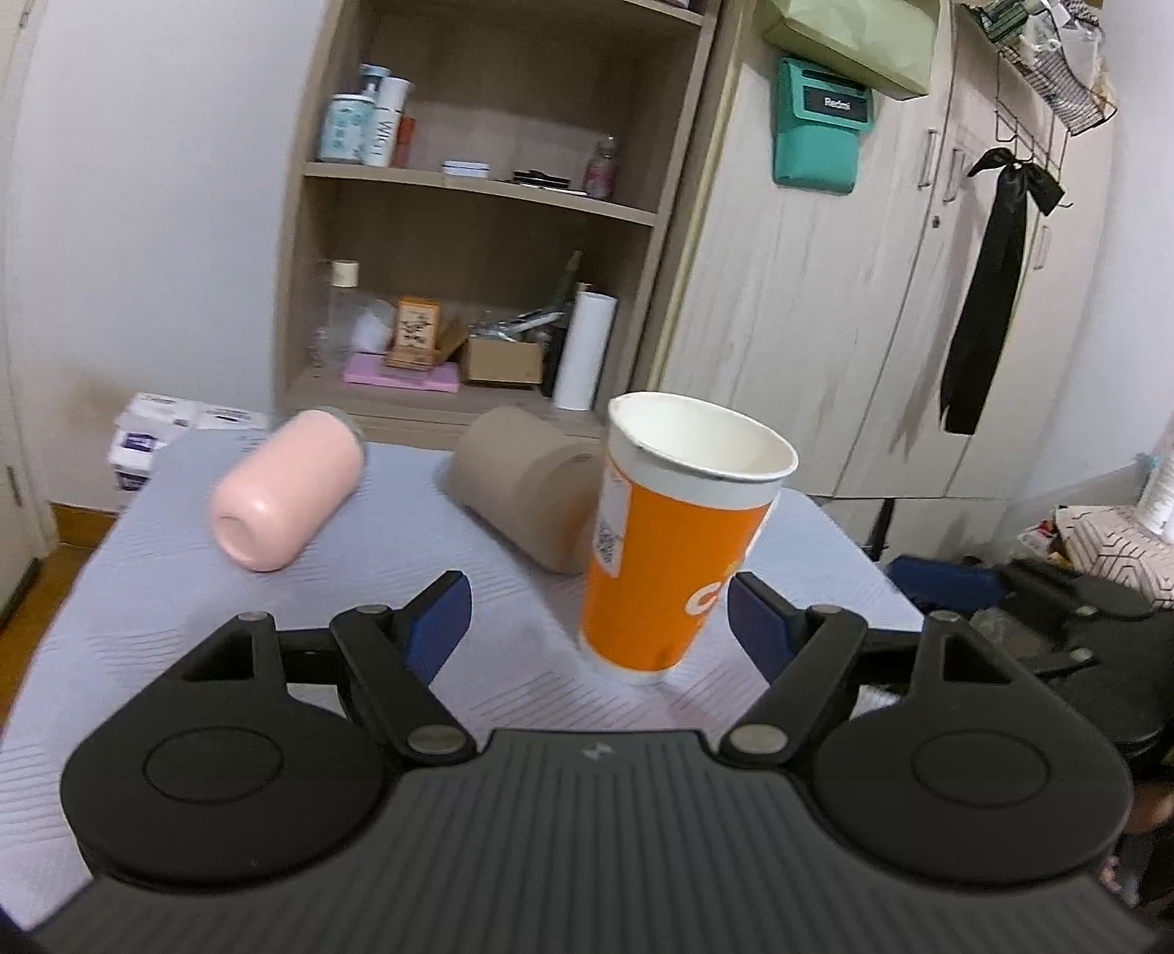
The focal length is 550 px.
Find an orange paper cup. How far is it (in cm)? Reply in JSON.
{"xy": [665, 544], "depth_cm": 22.3}
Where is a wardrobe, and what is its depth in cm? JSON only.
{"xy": [881, 294], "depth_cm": 73.5}
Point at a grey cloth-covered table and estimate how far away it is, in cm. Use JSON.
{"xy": [172, 599], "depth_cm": 21.9}
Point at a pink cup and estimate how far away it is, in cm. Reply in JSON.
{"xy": [283, 489], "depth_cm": 26.2}
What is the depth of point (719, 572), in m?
0.234
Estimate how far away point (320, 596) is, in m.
0.264
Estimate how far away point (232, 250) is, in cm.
82.6
